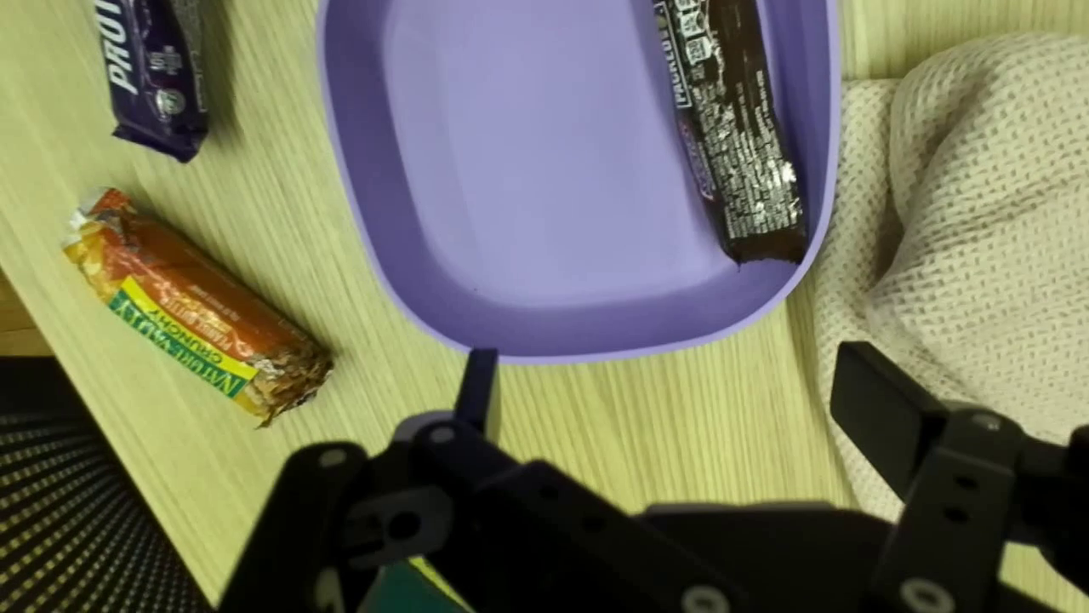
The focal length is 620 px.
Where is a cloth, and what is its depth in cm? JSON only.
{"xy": [977, 239], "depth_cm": 19.9}
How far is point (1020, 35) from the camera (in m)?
0.205
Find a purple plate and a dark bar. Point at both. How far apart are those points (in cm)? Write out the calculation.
Purple plate: pixel (537, 163), depth: about 26.2 cm
Dark bar: pixel (737, 135), depth: about 22.4 cm
Difference across the image: about 7.3 cm
Depth difference = 26.2 - 22.4 = 3.8 cm
Straight-line distance = sqrt(difference across the image^2 + depth difference^2) = sqrt(7.3^2 + 3.8^2) = 8.2 cm
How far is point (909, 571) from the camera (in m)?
0.072
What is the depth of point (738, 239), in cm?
24.1
